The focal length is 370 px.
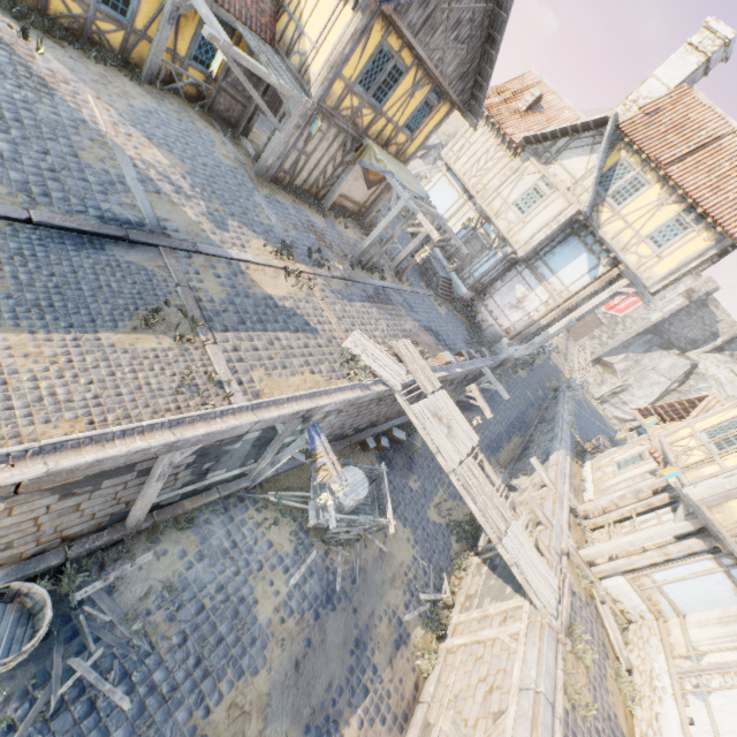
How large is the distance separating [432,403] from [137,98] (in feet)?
39.7

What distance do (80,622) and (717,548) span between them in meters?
15.2

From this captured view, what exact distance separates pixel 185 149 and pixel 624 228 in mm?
17171

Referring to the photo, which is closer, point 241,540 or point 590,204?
point 241,540

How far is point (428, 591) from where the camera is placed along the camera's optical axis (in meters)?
11.6

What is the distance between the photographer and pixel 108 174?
25.7ft

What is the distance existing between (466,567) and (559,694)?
18.5ft

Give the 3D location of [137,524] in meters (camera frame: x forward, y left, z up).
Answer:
(7.11, 4.45, -3.01)

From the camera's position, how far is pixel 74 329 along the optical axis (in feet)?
18.0

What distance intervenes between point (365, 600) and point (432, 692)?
2654 millimetres

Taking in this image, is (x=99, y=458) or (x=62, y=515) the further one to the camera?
(x=62, y=515)

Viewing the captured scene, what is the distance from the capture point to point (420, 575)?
1180 centimetres

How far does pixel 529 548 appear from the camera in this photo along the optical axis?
10.1 meters

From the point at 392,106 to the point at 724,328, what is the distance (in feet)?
169

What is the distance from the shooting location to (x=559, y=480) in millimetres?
15133

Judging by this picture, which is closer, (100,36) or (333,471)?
(333,471)

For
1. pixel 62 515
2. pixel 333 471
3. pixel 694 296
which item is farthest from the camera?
pixel 694 296

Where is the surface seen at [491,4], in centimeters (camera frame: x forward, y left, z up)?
(1134, -378, 1122)

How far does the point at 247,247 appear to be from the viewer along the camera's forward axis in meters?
9.77

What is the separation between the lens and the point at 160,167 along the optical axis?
920cm

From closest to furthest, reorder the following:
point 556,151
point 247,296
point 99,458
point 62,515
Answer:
point 99,458, point 62,515, point 247,296, point 556,151

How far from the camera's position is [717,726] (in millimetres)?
8383

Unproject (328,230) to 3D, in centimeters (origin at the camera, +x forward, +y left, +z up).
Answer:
(1418, 153, 530)
